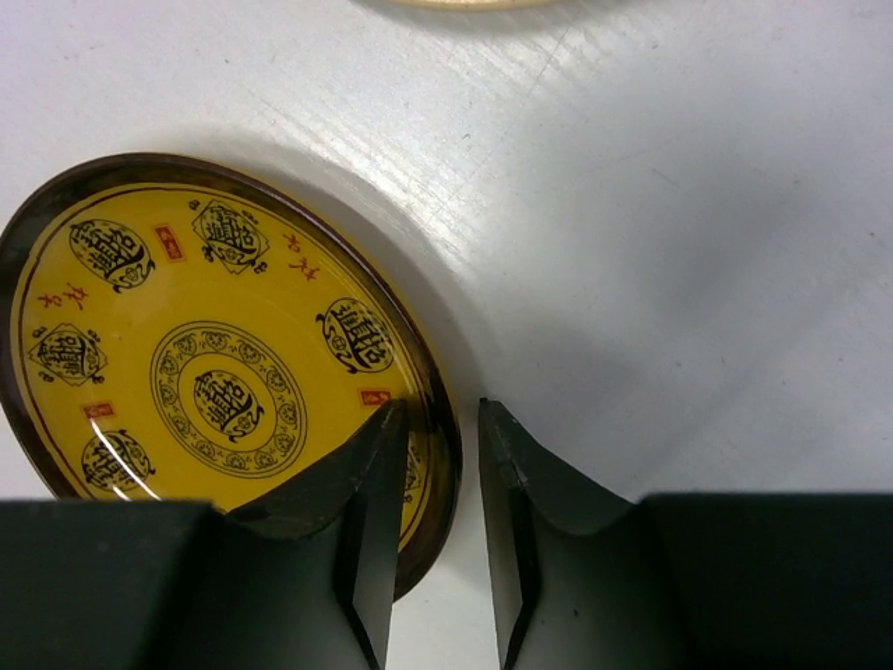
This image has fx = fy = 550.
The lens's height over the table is 0.128 m.
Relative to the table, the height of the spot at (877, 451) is 0.000 m.
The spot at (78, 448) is 0.015 m above the table.
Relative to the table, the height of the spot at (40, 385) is 0.016 m.
